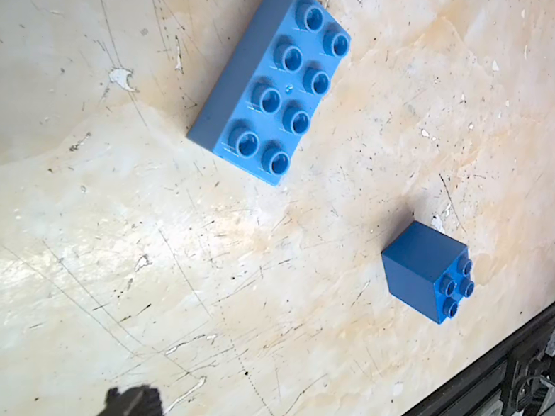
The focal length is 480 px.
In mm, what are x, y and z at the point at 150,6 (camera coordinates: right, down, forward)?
(-39, -60, 156)

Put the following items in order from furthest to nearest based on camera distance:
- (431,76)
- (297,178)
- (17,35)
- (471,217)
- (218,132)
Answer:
(471,217)
(431,76)
(297,178)
(218,132)
(17,35)

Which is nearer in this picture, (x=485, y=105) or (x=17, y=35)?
(x=17, y=35)

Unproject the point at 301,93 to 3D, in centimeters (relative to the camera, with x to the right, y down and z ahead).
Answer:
(1.0, -4.1, 17.7)

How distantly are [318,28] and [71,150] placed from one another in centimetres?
8.7

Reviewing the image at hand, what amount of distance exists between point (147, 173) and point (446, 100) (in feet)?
0.57

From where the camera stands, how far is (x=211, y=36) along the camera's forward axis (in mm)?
170

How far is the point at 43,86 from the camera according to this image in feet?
0.49

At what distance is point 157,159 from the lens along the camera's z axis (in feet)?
0.57

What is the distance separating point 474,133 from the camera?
292mm

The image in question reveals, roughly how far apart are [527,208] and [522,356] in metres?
0.15

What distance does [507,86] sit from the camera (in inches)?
11.83

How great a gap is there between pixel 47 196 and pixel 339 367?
0.18m

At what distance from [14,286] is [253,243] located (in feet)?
0.27

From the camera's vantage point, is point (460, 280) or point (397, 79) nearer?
point (397, 79)

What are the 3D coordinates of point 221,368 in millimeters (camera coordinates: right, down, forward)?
(-21, 64, 225)

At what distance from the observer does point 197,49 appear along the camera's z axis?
16.9 cm

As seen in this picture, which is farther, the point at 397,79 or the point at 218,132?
the point at 397,79

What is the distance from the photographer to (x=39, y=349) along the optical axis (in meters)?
0.18

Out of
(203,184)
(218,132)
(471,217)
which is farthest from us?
(471,217)

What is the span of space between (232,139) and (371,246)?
126mm

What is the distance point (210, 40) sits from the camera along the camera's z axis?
17.0 centimetres

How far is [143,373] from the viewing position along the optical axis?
20.2 centimetres
